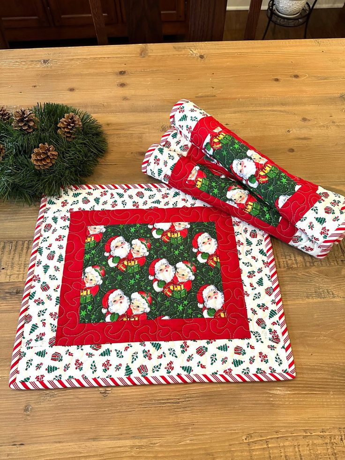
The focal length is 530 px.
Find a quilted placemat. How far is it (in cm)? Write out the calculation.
Location: (148, 294)
Edges: (26, 287), (281, 305)
Size in pixels = sqrt((281 - 26)^2 + (305 - 287)^2) = 256 px
Physical size ≈ 42.6 cm
Depth = focal length * physical size / size in pixels = 530 * 42.6 / 256 = 88.2 cm
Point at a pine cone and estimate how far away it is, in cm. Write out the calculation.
Location: (69, 125)
Edges: (64, 137), (74, 113)
Size in pixels = sqrt((74 - 64)^2 + (137 - 113)^2) = 26 px
Physical size ≈ 4.7 cm
Depth = focal length * physical size / size in pixels = 530 * 4.7 / 26 = 95.8 cm
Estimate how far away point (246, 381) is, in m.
0.82
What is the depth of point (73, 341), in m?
0.85
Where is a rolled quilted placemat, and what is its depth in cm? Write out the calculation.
Location: (222, 193)
Edges: (146, 152), (320, 249)
Size in pixels = sqrt((320 - 146)^2 + (249 - 152)^2) = 199 px
Physical size ≈ 36.2 cm
Depth = focal length * physical size / size in pixels = 530 * 36.2 / 199 = 96.4 cm
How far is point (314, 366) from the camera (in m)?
0.83
